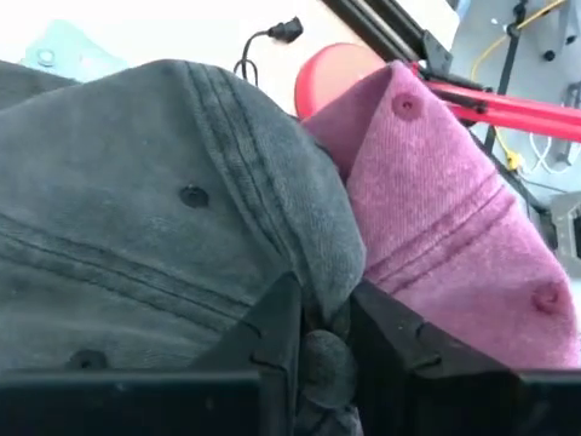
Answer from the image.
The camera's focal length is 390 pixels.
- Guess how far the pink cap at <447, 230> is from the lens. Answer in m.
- 0.113 meters
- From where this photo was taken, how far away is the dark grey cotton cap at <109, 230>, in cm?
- 12.5 centimeters
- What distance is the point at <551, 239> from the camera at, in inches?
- 86.2 inches
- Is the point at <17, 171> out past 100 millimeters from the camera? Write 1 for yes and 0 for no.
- 1
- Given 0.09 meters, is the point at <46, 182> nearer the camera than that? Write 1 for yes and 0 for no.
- 0
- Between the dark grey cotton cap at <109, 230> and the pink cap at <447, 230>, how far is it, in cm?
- 10.5 centimeters
